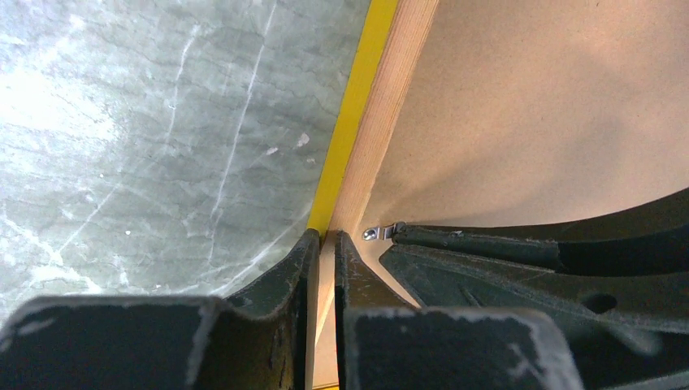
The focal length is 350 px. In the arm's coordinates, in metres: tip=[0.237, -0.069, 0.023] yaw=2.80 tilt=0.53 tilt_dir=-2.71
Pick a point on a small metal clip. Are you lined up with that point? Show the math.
Small metal clip: pixel (381, 231)
Going straight down, the gripper lands at: (316, 218)
Offset right in the image ≈ 0.034 m
Offset up in the image ≈ -0.015 m
Image right, in the arm's axes = (cos(yaw), sin(yaw)) = (cos(2.80), sin(2.80)) = (-0.942, 0.335)
Image up, in the arm's axes = (-sin(yaw), cos(yaw)) = (-0.335, -0.942)
Move = offset right × image right + offset up × image up = 0.034 × (-0.942, 0.335) + (-0.015) × (-0.335, -0.942) = (-0.027, 0.026) m
Goal = tip + move = (0.237, -0.069) + (-0.027, 0.026) = (0.210, -0.043) m
Length of the move = √((-0.027)² + 0.026²) = 0.037 m
Lined up (within 0.02 m)? 0.037 ≥ 0.02, so no
